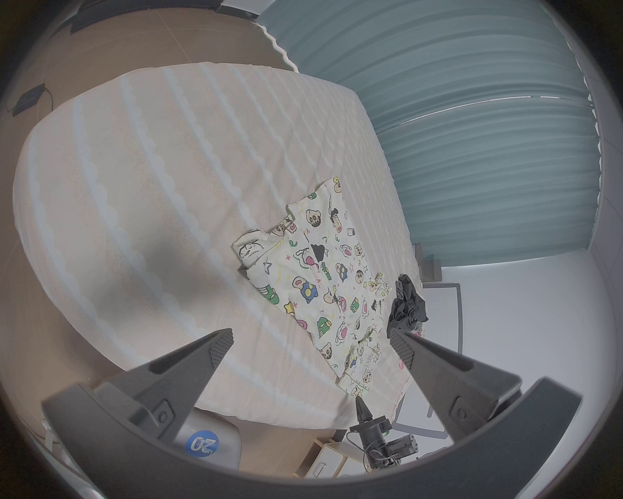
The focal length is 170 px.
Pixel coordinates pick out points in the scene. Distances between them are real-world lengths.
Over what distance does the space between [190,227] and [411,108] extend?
159.4 centimetres

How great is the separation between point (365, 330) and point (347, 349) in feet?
0.416

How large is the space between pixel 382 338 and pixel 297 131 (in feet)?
2.585

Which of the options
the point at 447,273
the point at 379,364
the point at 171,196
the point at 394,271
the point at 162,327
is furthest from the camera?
the point at 447,273

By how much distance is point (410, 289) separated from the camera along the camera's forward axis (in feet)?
2.733

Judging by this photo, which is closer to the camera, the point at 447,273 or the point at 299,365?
the point at 299,365

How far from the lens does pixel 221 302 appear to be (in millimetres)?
197

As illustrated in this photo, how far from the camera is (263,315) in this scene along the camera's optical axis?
242 millimetres

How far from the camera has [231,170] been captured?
0.227 meters

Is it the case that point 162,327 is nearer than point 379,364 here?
Yes

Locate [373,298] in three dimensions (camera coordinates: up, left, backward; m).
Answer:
(-0.171, -0.221, -0.564)

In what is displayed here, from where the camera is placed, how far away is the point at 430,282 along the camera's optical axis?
1.693m

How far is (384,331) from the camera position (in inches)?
25.94

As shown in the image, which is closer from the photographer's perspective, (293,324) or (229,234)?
(229,234)

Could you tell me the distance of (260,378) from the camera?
0.727ft

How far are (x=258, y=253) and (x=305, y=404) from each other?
1.102 feet

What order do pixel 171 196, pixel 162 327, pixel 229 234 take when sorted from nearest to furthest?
1. pixel 162 327
2. pixel 171 196
3. pixel 229 234

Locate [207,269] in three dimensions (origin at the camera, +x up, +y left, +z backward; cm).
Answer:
(-2.3, 12.8, -18.9)

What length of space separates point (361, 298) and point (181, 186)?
515 millimetres

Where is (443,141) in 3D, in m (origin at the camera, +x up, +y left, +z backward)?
(0.862, -1.057, -0.970)

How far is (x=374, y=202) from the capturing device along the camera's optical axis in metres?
0.703

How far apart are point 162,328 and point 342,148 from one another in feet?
2.112

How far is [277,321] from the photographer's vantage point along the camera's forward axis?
260 mm
